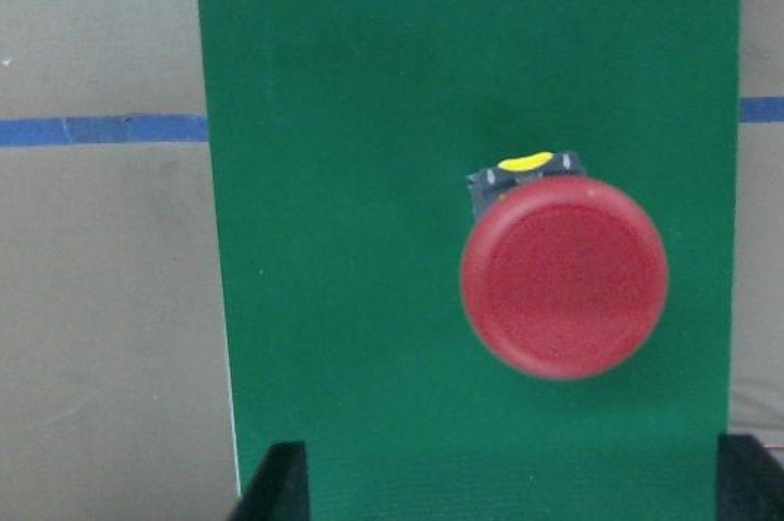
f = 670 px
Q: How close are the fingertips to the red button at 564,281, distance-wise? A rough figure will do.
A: 4 centimetres
